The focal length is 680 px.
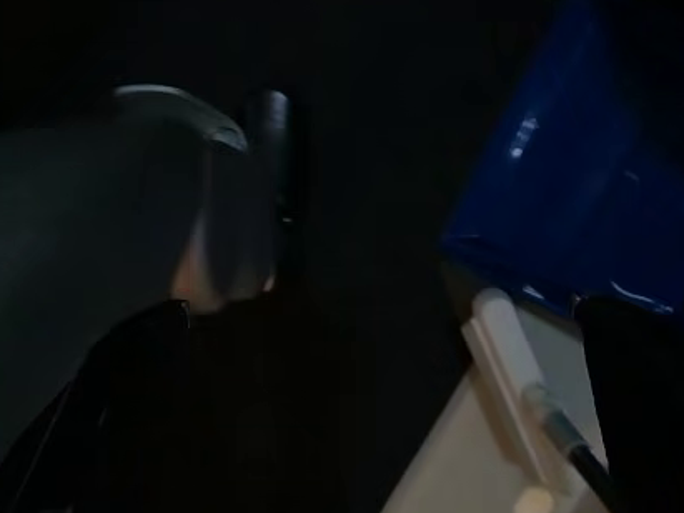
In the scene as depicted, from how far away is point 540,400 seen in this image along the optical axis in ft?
1.79

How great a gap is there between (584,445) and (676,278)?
0.20 m

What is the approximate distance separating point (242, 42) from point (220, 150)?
303mm

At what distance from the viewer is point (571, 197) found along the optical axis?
58.9cm

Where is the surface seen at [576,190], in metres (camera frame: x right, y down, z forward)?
(0.204, -0.058, 0.587)

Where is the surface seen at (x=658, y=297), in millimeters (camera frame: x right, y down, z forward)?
(277, 35, 600)

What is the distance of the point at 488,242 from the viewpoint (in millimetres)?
608

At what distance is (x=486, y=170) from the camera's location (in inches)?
23.42

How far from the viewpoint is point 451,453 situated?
68.5 cm

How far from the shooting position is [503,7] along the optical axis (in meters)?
0.56

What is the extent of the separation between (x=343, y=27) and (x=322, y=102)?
0.228 ft

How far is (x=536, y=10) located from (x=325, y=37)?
0.18 m

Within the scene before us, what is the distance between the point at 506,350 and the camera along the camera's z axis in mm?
554

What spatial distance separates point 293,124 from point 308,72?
0.05 meters

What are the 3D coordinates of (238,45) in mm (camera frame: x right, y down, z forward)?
(-94, -192, 595)

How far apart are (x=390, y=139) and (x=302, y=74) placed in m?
0.10

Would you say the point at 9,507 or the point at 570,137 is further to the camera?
the point at 570,137

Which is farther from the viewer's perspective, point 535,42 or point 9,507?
point 535,42

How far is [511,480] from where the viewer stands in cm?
67.9

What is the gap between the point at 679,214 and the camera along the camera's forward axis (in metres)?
0.58
